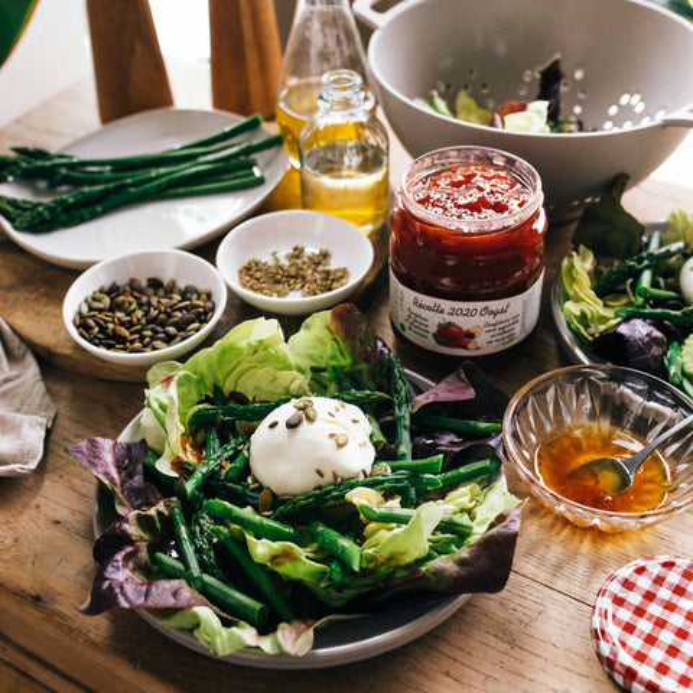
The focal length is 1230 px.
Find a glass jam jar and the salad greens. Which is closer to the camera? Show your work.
Glass jam jar: pixel (467, 251), depth ≈ 60.3 cm
Salad greens: pixel (319, 530), depth ≈ 53.5 cm
Depths: 53.5 < 60.3
Closer to the camera: salad greens
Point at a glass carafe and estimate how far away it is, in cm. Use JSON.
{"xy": [345, 155], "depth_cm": 72.1}
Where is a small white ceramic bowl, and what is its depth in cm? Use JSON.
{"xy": [143, 272], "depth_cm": 70.3}
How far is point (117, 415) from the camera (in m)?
0.654
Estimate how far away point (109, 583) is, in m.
0.516
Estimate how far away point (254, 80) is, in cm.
83.5
